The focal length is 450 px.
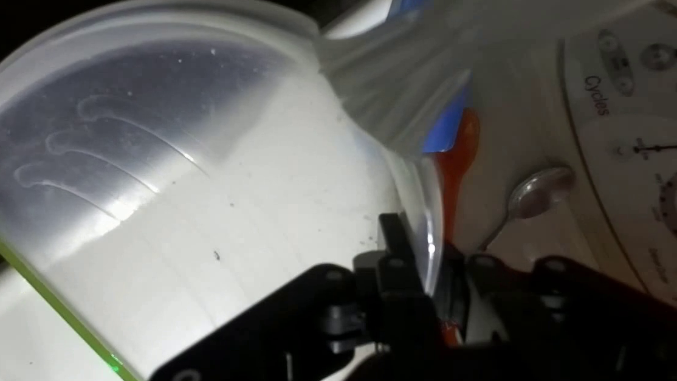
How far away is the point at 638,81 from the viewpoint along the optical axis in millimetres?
273

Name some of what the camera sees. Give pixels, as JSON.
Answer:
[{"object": "dustpan", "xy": [230, 204]}]

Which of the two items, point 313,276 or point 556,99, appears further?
point 556,99

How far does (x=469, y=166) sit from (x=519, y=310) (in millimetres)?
266

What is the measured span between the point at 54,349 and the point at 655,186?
0.442 metres

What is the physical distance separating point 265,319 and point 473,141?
10.90 inches

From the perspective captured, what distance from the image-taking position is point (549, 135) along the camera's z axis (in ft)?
1.118

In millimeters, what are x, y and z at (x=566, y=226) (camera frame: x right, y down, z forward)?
(192, 30, 382)

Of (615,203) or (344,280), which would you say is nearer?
(344,280)

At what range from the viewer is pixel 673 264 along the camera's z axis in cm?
34.4

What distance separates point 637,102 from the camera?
282mm

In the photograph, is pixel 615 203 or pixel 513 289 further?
pixel 615 203

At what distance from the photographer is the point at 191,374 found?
0.275 feet

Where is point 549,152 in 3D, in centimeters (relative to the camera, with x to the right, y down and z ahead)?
(16.4, -2.9, 35.0)

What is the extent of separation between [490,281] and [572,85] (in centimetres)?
24.2

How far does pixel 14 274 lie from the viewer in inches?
11.86

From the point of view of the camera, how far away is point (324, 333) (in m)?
0.122

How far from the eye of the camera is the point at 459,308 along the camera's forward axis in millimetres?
125
